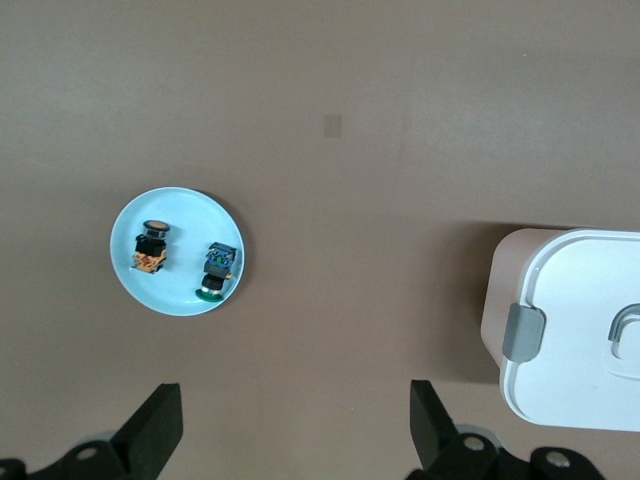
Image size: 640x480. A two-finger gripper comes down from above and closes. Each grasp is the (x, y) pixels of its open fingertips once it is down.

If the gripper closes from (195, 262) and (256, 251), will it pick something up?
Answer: Yes

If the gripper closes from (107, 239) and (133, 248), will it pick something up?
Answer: Yes

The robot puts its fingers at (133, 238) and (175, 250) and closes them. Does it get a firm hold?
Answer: Yes

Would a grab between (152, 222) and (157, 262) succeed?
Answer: No

